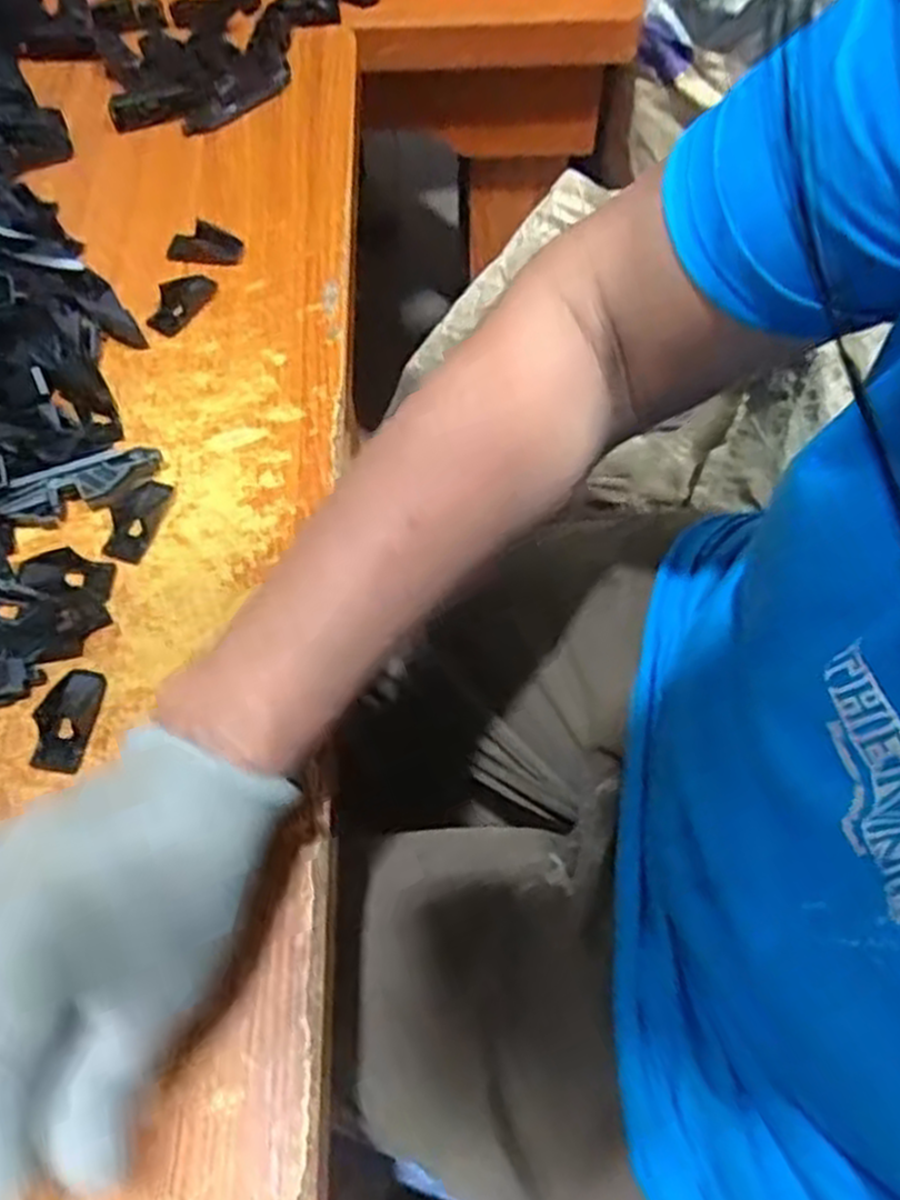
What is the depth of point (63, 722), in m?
0.353
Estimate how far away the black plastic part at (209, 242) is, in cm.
49.2
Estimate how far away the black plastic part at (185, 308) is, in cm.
47.3
